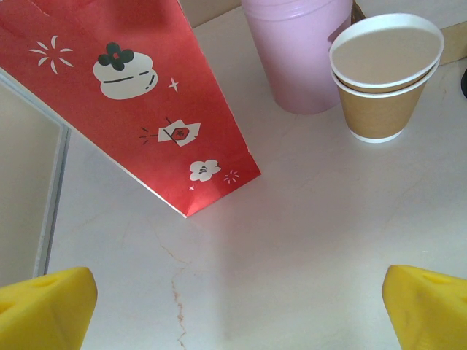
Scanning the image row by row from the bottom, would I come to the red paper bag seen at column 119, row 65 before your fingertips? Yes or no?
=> No.
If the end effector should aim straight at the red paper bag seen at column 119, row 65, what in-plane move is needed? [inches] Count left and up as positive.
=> (3.0, 2.2)
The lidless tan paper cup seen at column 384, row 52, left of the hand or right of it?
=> right
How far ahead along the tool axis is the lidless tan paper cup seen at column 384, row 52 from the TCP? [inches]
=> 7.9
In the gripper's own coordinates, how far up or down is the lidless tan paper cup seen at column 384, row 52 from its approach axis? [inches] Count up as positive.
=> 2.4
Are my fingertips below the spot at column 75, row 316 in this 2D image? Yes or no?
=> No.
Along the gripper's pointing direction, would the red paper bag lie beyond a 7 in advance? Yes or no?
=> No.
